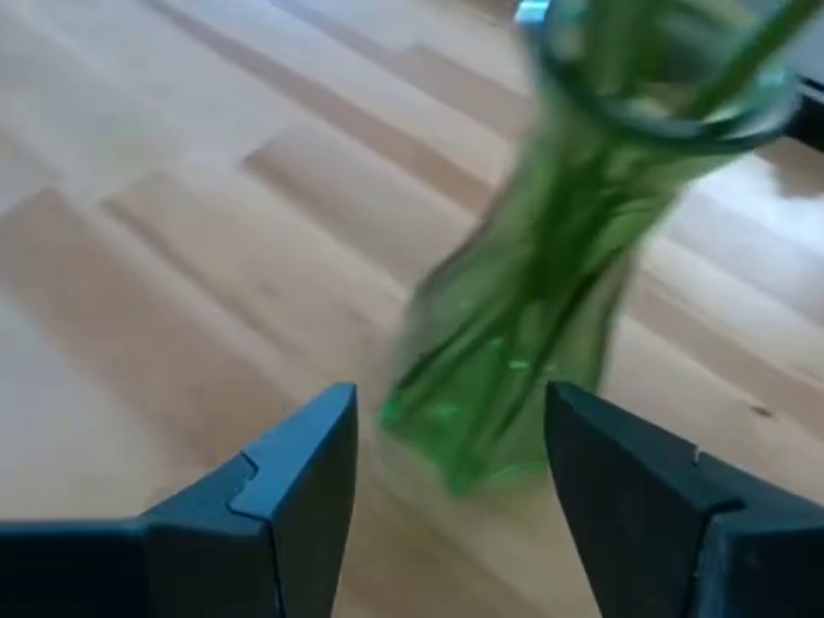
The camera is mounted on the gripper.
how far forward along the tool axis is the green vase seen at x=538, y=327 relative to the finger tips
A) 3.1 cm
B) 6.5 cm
A

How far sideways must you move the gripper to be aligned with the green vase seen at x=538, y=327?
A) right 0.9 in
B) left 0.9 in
A

